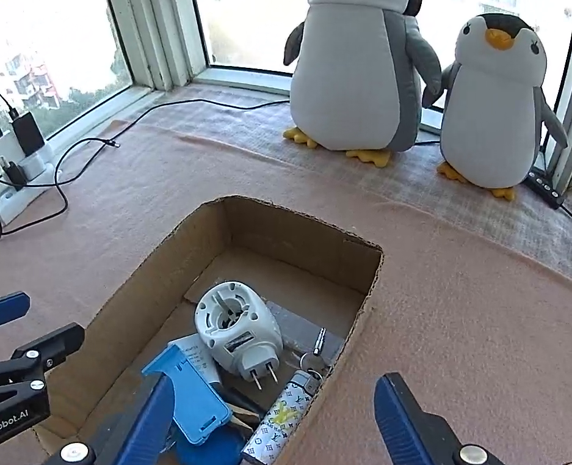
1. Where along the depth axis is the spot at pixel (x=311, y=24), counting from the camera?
~41.5 cm
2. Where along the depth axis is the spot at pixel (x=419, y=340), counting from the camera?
~28.9 cm
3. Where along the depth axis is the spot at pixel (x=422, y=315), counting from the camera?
~30.6 cm
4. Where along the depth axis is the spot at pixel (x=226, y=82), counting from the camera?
~67.7 cm
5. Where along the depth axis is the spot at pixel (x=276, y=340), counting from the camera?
~25.5 cm
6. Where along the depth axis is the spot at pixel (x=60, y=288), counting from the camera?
~36.5 cm
